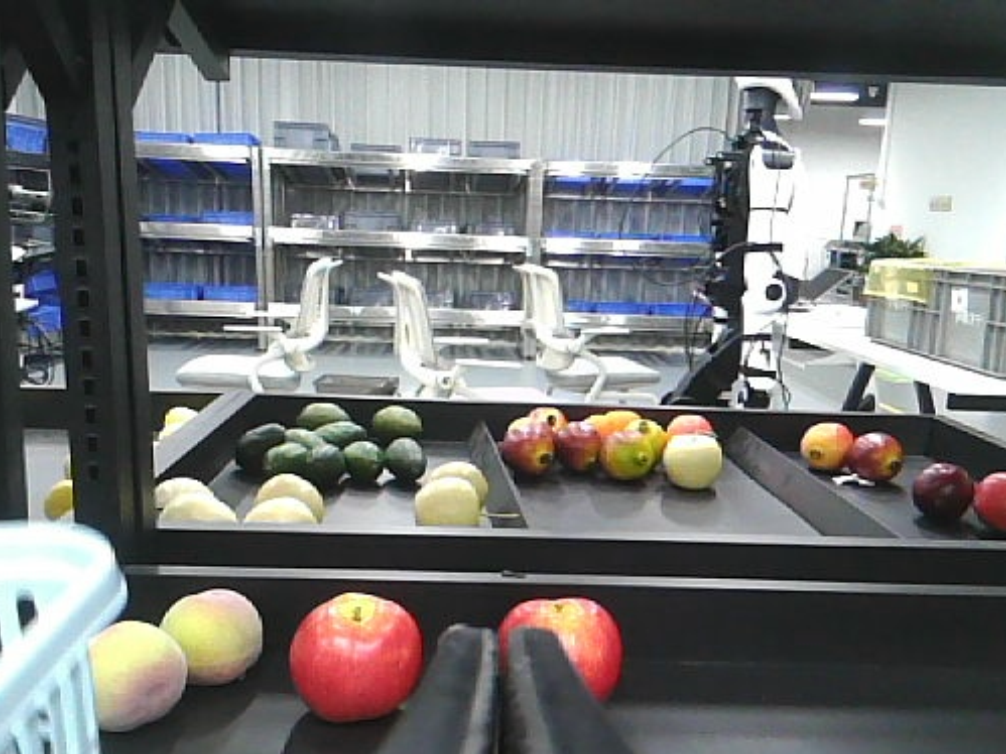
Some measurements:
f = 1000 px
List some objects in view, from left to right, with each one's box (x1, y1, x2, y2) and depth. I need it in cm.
pale yellow fruit: [89, 621, 187, 732]; 69.5 cm
pale yellow fruit: [157, 492, 238, 524]; 99.6 cm
pale yellow fruit: [159, 589, 264, 685]; 77.3 cm
pale yellow fruit: [244, 496, 319, 524]; 101.3 cm
pale yellow fruit: [254, 474, 325, 520]; 109.9 cm
red apple: [288, 593, 423, 722]; 70.9 cm
pale yellow fruit: [415, 476, 482, 526]; 108.6 cm
red apple: [500, 421, 556, 476]; 139.7 cm
red apple: [554, 421, 601, 472]; 143.9 cm
red apple: [845, 431, 905, 482]; 143.3 cm
red apple: [911, 462, 976, 522]; 126.2 cm

